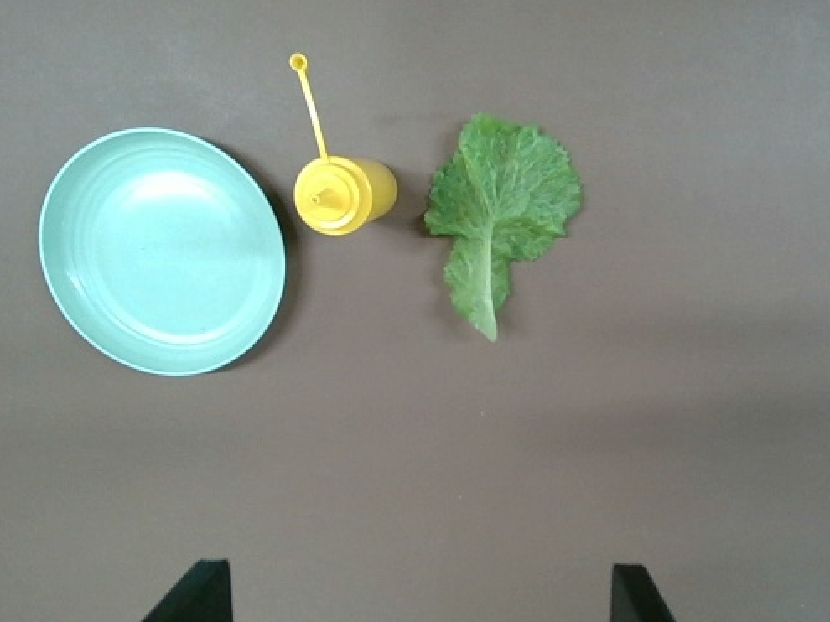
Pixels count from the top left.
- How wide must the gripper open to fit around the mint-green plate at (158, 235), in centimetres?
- roughly 19.9cm
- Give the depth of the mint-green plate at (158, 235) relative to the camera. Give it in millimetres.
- roughly 535mm
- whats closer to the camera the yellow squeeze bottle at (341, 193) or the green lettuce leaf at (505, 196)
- the yellow squeeze bottle
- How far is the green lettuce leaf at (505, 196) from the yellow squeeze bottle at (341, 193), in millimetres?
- roughly 167mm
